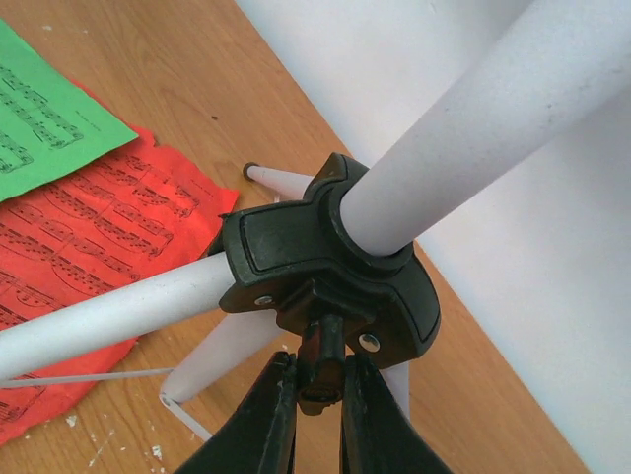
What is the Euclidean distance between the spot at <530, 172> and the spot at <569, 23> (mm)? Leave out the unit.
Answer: 408
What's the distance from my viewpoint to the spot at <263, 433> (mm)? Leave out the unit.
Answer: 58
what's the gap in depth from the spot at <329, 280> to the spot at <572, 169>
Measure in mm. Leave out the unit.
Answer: 296
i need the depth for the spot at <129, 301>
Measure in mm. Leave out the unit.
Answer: 93
